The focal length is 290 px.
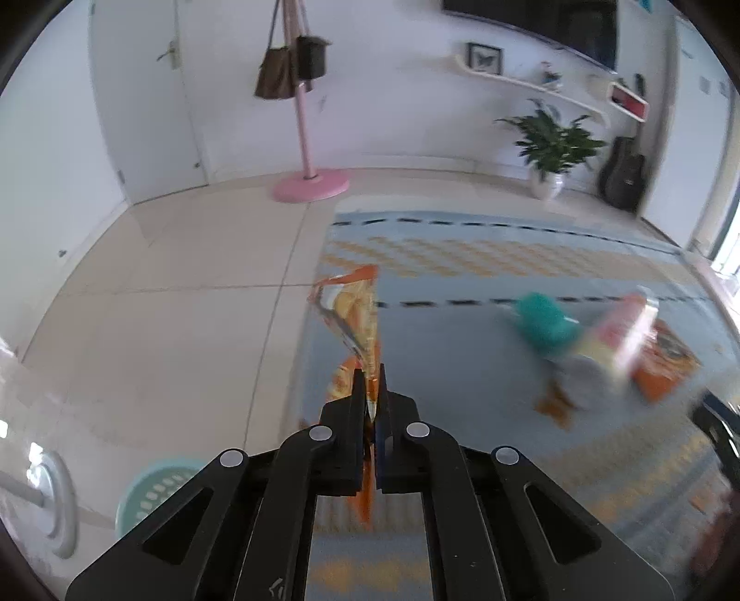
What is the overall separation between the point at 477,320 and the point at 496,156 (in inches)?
59.70

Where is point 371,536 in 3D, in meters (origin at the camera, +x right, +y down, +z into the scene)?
(0.001, 0.134, 0.125)

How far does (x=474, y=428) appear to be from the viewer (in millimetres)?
170

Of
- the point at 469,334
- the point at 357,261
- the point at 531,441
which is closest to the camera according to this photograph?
the point at 531,441

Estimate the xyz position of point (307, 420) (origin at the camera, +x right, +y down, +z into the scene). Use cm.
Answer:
(-4.2, 7.6, 17.5)

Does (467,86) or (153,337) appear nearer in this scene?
(153,337)

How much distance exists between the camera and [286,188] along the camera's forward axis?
1.229m

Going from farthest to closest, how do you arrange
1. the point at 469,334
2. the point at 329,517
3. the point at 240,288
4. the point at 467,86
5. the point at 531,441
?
the point at 467,86 → the point at 240,288 → the point at 469,334 → the point at 531,441 → the point at 329,517

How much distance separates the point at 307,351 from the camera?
212 millimetres

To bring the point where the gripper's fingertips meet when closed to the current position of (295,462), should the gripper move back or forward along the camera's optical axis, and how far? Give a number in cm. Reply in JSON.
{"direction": "back", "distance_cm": 6.6}

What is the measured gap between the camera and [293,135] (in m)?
1.280

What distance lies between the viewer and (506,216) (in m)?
0.349

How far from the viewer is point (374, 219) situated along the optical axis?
0.333 metres

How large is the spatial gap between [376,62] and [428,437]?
150.5 centimetres

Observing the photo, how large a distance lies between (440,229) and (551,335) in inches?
7.11

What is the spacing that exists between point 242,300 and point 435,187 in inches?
40.31

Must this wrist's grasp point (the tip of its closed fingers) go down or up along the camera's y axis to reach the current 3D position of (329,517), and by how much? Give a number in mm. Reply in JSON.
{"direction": "down", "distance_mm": 90}

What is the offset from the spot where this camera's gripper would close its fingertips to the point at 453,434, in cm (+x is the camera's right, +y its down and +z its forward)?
(5.4, 5.0, 3.8)

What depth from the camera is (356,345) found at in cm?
11.0

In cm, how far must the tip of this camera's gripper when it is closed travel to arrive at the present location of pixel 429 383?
7.9

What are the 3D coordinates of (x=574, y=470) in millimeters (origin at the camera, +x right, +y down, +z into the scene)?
(145, 118, 138)

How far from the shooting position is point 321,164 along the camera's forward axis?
55.92 inches

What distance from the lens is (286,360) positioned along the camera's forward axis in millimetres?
655

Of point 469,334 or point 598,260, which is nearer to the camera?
point 469,334

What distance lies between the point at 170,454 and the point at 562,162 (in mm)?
1853

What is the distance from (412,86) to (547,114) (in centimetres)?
68.9

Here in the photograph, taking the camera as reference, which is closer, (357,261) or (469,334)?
(469,334)
